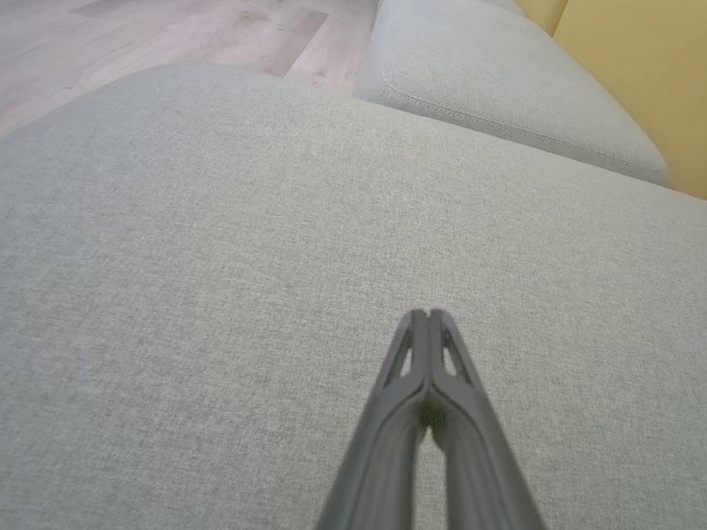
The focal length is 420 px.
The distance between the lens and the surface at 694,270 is 0.304 metres.
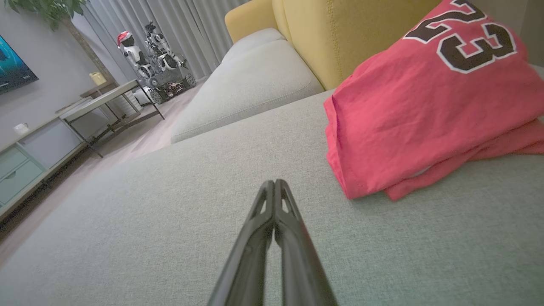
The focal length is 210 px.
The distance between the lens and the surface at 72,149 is 2.094 metres.
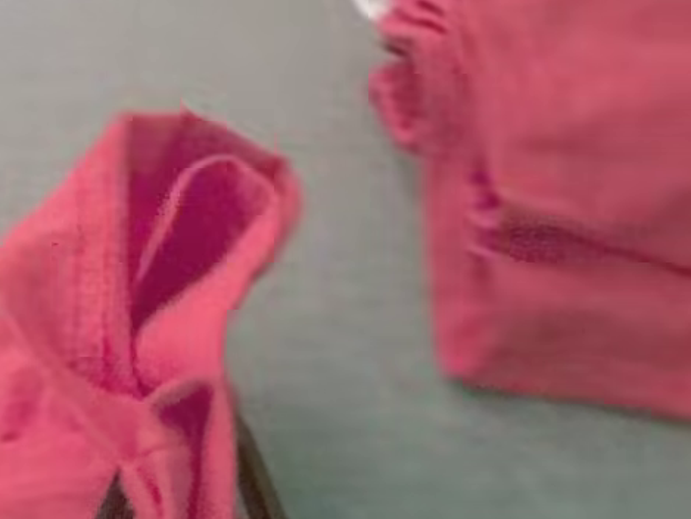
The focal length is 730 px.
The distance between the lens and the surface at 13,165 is 0.249 metres.
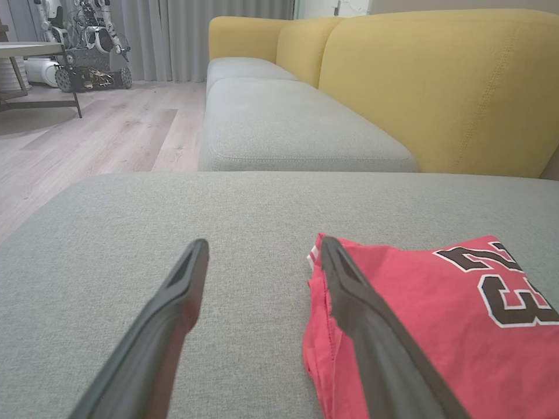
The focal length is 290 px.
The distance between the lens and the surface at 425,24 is 0.845 metres.
